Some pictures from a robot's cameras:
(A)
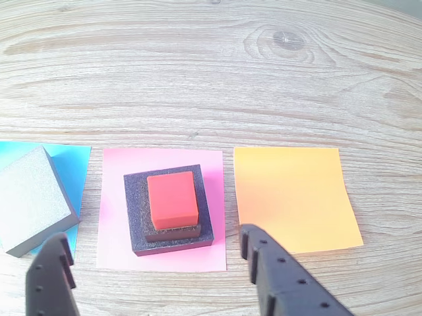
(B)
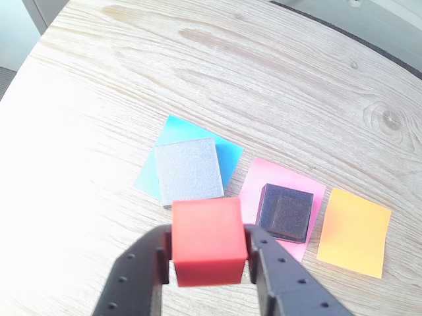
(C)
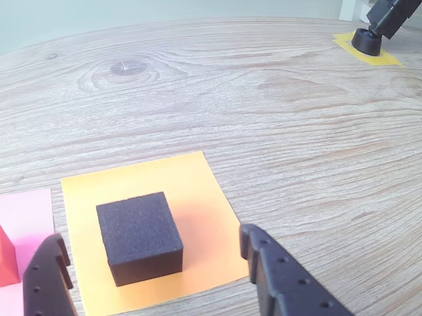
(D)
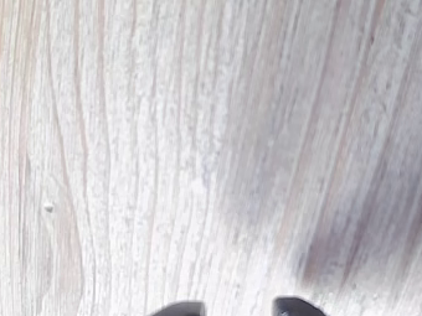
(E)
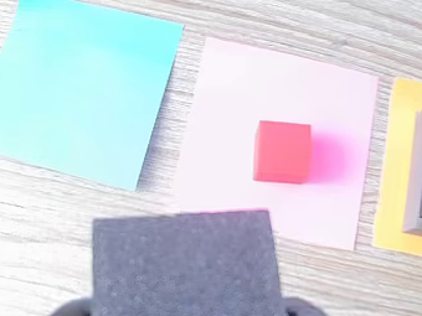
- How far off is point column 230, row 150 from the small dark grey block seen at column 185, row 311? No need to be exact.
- 21 centimeters.
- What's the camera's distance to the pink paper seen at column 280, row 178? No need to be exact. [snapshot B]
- 38 centimeters.
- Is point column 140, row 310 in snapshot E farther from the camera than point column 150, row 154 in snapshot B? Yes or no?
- No.
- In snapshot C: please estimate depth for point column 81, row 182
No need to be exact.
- 29 centimeters.
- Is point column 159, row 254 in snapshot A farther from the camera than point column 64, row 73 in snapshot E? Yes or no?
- No.
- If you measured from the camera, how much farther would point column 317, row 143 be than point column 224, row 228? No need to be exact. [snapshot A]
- 4 centimeters.
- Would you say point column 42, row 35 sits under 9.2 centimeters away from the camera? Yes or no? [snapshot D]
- No.
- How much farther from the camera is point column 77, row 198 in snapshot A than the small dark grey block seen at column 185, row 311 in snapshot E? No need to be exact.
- 14 centimeters.
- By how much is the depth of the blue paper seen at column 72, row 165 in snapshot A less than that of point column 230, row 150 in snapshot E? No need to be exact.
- 5 centimeters.
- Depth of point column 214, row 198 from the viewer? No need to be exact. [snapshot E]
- 31 centimeters.
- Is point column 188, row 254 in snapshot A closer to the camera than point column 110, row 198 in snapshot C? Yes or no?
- Yes.
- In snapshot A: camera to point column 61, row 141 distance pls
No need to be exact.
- 29 centimeters.
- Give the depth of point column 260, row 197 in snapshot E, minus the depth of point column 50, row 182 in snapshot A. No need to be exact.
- 8 centimeters.
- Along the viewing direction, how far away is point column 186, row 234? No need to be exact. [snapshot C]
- 25 centimeters.
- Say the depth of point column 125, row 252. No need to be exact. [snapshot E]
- 12 centimeters.
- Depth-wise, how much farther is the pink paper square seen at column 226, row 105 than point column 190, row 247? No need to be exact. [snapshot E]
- 21 centimeters.
